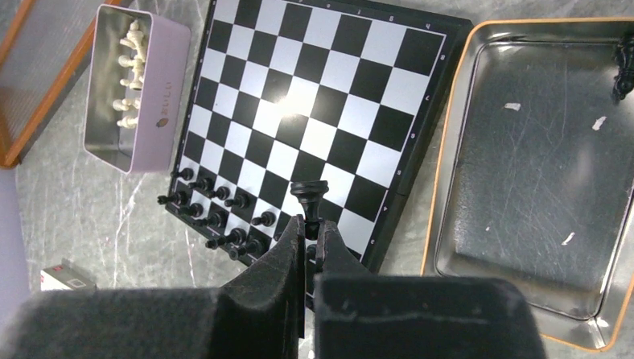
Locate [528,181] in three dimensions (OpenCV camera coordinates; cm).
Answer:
(15.6, 0.1, 24.9)

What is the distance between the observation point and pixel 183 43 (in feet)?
1.403

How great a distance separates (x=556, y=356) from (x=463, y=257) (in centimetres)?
9.4

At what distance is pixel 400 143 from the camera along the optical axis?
0.285 metres

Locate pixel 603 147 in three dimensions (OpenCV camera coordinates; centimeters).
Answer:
(19.3, -2.1, 22.5)

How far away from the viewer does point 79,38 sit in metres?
0.561

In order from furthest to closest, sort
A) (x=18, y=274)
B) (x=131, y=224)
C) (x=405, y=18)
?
(x=18, y=274), (x=131, y=224), (x=405, y=18)

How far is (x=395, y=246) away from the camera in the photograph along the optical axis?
30.8 centimetres

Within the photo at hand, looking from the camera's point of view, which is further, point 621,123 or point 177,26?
point 177,26

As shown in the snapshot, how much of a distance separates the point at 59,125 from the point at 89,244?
0.214 metres

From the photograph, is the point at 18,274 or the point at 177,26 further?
the point at 18,274

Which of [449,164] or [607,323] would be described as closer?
[607,323]

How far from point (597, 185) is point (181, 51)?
437 mm

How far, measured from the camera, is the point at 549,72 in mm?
240

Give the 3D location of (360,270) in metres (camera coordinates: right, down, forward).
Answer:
(0.011, 0.023, 0.089)

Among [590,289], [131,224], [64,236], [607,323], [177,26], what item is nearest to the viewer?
[607,323]

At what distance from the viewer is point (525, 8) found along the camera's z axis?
0.247 meters

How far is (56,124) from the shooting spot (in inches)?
24.42

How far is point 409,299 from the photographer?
0.108 feet

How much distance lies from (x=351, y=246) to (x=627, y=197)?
0.204m

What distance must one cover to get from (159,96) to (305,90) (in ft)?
0.662

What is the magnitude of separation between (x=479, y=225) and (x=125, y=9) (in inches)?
18.29

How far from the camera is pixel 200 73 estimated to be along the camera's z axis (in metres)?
0.404
